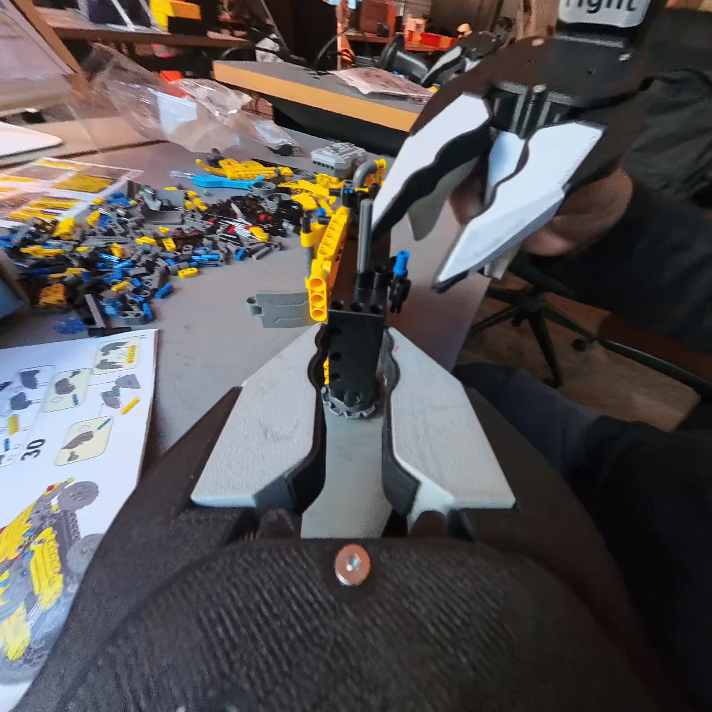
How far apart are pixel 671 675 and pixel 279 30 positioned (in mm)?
1169

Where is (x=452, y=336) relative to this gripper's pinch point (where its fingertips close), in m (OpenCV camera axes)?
(0.085, -0.002, 0.109)

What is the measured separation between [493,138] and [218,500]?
0.214m

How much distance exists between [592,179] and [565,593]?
0.517ft

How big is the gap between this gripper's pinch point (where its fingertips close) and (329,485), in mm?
88

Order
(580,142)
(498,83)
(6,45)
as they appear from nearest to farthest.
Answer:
(580,142)
(498,83)
(6,45)

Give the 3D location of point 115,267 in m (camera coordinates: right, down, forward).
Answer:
(-0.210, -0.077, 0.260)

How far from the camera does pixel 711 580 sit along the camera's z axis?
0.503 ft

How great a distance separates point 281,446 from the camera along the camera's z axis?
0.075 m

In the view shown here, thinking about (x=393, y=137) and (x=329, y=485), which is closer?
(x=329, y=485)

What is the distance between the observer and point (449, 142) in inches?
5.92

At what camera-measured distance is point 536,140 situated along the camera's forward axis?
0.138 m

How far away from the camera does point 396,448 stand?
74mm

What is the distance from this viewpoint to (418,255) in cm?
35.1

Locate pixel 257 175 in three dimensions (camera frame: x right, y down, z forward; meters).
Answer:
(-0.138, -0.254, 0.421)

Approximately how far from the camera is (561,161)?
0.427ft

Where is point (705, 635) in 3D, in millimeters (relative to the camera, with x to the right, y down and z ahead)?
(171, 137, 146)

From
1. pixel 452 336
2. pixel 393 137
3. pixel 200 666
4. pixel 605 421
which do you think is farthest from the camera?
pixel 393 137

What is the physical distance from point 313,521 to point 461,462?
109mm

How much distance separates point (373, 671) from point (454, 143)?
193 millimetres

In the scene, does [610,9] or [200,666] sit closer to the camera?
[200,666]

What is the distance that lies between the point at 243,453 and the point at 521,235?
0.141 m

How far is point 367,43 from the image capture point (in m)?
2.939

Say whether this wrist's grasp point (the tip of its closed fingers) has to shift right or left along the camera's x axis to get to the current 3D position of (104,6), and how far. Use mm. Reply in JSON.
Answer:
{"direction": "left", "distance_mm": 1116}

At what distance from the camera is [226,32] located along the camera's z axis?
353.5 centimetres

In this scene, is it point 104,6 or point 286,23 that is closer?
point 286,23

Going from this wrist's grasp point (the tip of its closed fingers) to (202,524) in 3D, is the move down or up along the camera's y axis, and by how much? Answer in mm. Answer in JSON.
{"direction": "down", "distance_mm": 48}
